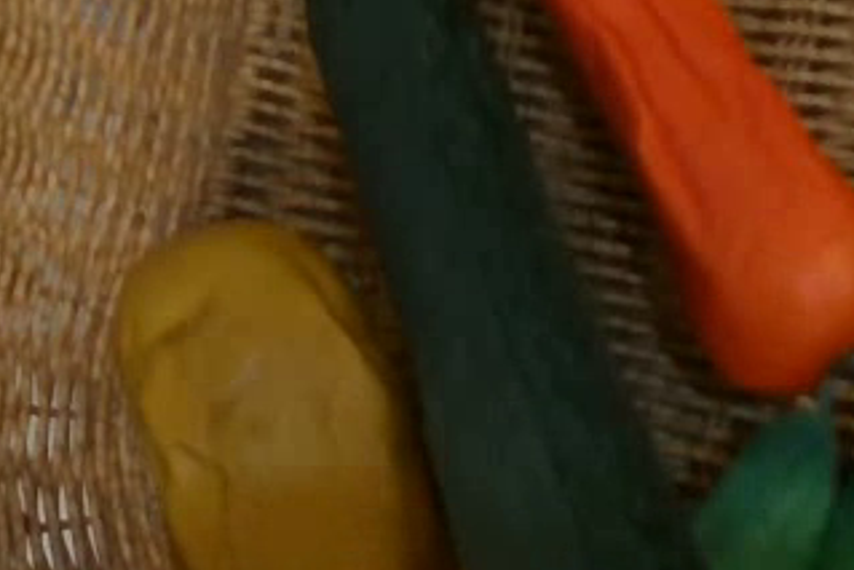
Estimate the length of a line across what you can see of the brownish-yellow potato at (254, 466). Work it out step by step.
Actual span ≈ 4.8 cm
Edges: (161, 494), (410, 420)
Apparent span = √((410 − 161)² + (494 − 420)²) = 260 px
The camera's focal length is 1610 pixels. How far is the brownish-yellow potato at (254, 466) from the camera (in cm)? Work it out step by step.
Depth = focal length × actual span / apparent span = 1610 × 4.8 / 260 = 29.7 cm
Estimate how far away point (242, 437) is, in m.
0.296
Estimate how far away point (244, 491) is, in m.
0.294
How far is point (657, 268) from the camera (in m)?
0.345
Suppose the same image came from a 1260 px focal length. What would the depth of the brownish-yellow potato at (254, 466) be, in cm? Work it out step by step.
Depth = focal length × actual span / apparent span = 1260 × 4.8 / 260 = 23.3 cm
